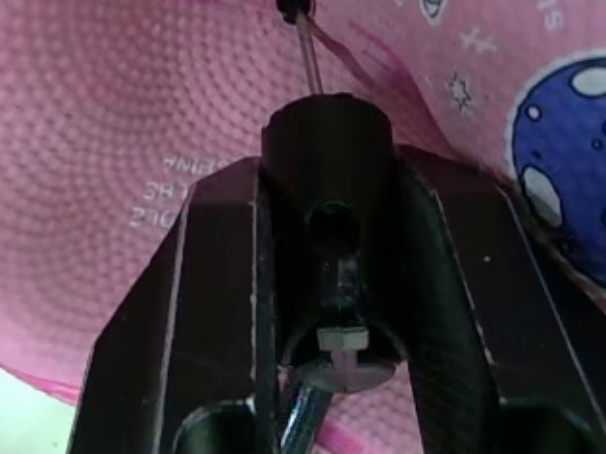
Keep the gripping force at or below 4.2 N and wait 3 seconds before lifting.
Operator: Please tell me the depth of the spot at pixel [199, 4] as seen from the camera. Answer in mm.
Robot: 104 millimeters
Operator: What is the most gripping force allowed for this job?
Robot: 4.2 N
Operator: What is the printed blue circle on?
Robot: The pink material
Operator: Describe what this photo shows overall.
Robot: A black gripper fills the middle of the view, seen from close up. Behind it is a pink item that looks like fabric, with printed lettering and space-like drawings, including a large blue circle on the right. A pale surface shows in the lower left corner.
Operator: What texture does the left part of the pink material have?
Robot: It is covered in rows of small dots or bumps.
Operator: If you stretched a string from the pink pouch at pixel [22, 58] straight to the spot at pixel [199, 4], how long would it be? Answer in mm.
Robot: 27 millimeters
